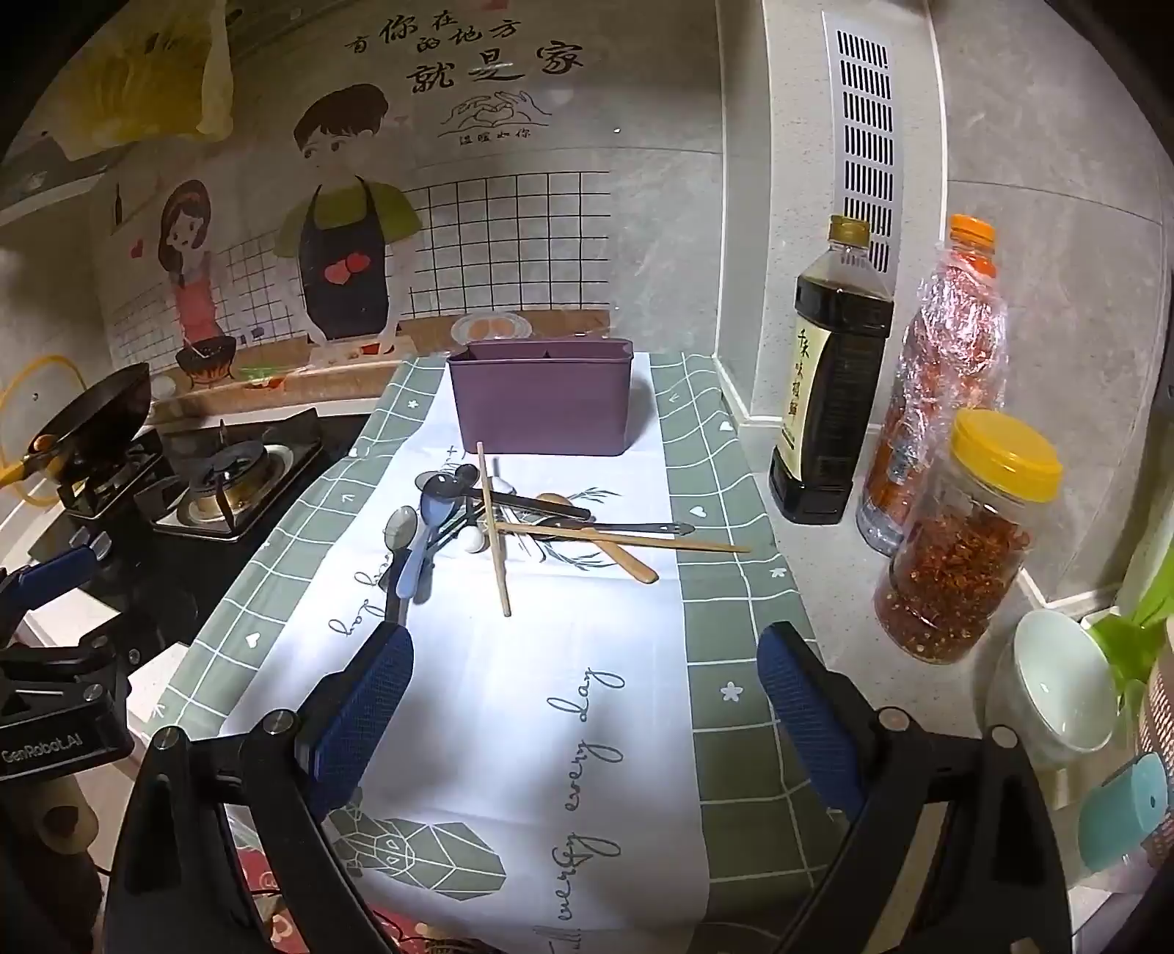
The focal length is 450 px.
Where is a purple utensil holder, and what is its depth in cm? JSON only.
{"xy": [541, 396], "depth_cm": 44.0}
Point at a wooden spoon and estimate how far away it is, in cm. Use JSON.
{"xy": [608, 551], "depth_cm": 34.9}
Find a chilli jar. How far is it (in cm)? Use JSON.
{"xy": [962, 543], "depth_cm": 20.8}
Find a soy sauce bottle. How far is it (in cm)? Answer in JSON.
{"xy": [833, 382], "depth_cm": 29.8}
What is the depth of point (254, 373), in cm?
63.5
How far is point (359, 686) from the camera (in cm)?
8.0
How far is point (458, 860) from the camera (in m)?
0.15
